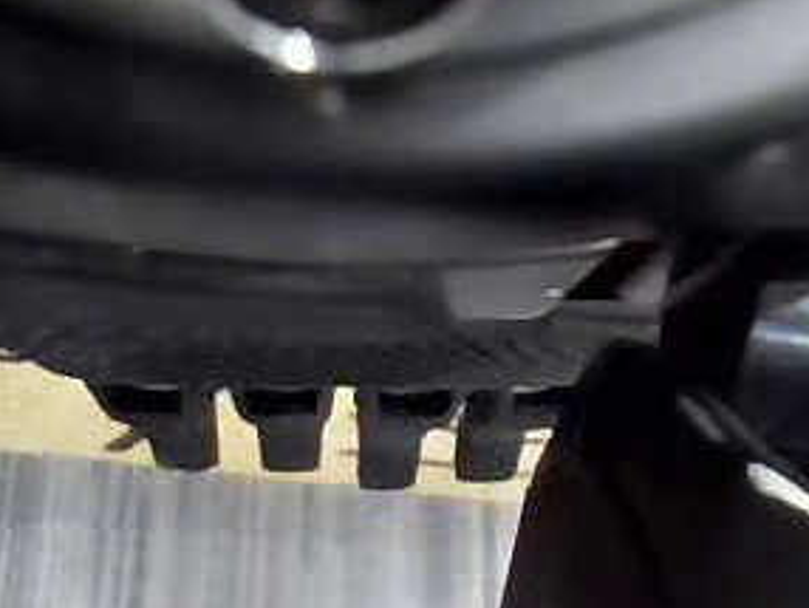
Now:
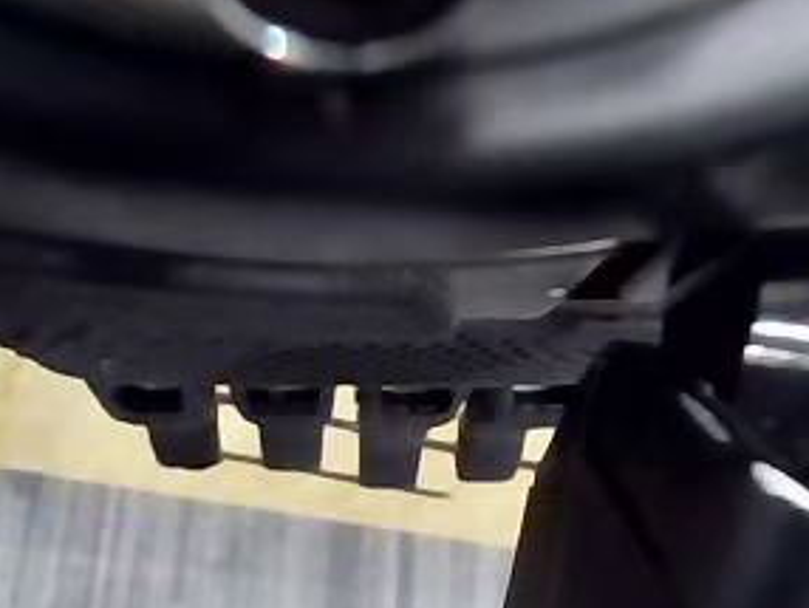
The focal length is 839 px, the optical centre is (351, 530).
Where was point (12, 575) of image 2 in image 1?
[221, 607]
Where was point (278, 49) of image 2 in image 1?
moved
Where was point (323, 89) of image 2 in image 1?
moved
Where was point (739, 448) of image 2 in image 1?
on the gripper
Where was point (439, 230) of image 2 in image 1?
on the gripper
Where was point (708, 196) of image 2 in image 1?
on the gripper
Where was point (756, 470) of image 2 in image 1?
on the gripper
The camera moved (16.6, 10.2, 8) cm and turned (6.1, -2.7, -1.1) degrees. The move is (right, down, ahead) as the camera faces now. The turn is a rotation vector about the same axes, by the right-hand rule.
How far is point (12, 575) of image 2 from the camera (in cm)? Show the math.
Match in image 1: (221, 607)
Lens distortion: small
Corrected for the turn = (221, 607) rotated by (-6.1, 2.7, 1.1) degrees = (257, 695)
Shift in x = 257 - 12 = 245 px
Pixels from centre = 257 - 351 = -94 px
Depth = (focal length · move right - pixels from centre · move ahead) / shift = (839 · 16.6 - (-94) · 8) / 245 = (13927.4 - (-752)) / 245 = 14679.4 / 245 = 59.9 cm
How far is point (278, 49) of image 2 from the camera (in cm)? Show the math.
Match in image 1: it moved, so can't triangulate
Estimated depth ≈ 4.5 cm
